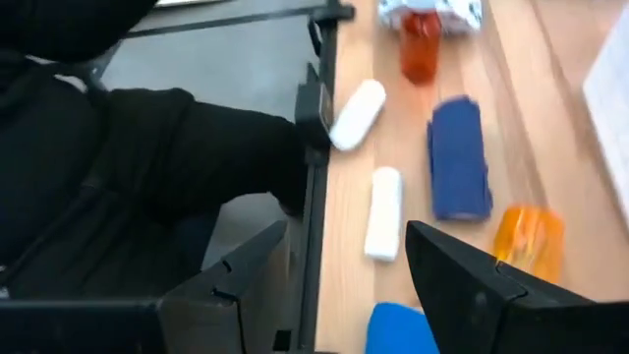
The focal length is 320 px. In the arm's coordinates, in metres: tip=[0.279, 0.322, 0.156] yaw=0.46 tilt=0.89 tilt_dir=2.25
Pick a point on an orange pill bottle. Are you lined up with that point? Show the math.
Orange pill bottle: at (529, 237)
Where the gripper would land, going straight down: (384, 299)
Error right in the image ≈ 0.107 m
Error up in the image ≈ 0.035 m
Image right, in the arm's axes = (cos(yaw), sin(yaw)) = (cos(0.46), sin(0.46)) = (0.896, 0.444)
Image up, in the arm's axes = (-sin(yaw), cos(yaw)) = (-0.444, 0.896)
Move = error right * image right + error up * image up = 0.107 * (0.896, 0.444) + 0.035 * (-0.444, 0.896) = (0.080, 0.079) m
Goal = tip + move = (0.279, 0.322) + (0.080, 0.079) = (0.359, 0.401) m
Length of the move = sqrt(0.080^2 + 0.079^2) = 0.112 m
Lined up (within 0.02 m)? 0.112 >= 0.02, so no
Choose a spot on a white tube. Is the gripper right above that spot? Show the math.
White tube: at (382, 212)
Where the gripper would land, going straight down: (384, 299)
Error right in the image ≈ 0.006 m
Error up in the image ≈ 0.070 m
Image right, in the arm's axes = (cos(yaw), sin(yaw)) = (cos(0.46), sin(0.46)) = (0.896, 0.444)
Image up, in the arm's axes = (-sin(yaw), cos(yaw)) = (-0.444, 0.896)
Move = error right * image right + error up * image up = 0.006 * (0.896, 0.444) + 0.070 * (-0.444, 0.896) = (-0.026, 0.065) m
Goal = tip + move = (0.279, 0.322) + (-0.026, 0.065) = (0.253, 0.387) m
Length of the move = sqrt((-0.026)^2 + 0.065^2) = 0.070 m
Lined up (within 0.02 m)? 0.070 >= 0.02, so no
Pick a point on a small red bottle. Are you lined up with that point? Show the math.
Small red bottle: at (421, 43)
Where the gripper would land, going straight down: (384, 299)
Error right in the image ≈ 0.064 m
Error up in the image ≈ 0.242 m
Image right, in the arm's axes = (cos(yaw), sin(yaw)) = (cos(0.46), sin(0.46)) = (0.896, 0.444)
Image up, in the arm's axes = (-sin(yaw), cos(yaw)) = (-0.444, 0.896)
Move = error right * image right + error up * image up = 0.064 * (0.896, 0.444) + 0.242 * (-0.444, 0.896) = (-0.050, 0.245) m
Goal = tip + move = (0.279, 0.322) + (-0.050, 0.245) = (0.229, 0.567) m
Length of the move = sqrt((-0.050)^2 + 0.245^2) = 0.250 m
Lined up (within 0.02 m)? 0.250 >= 0.02, so no
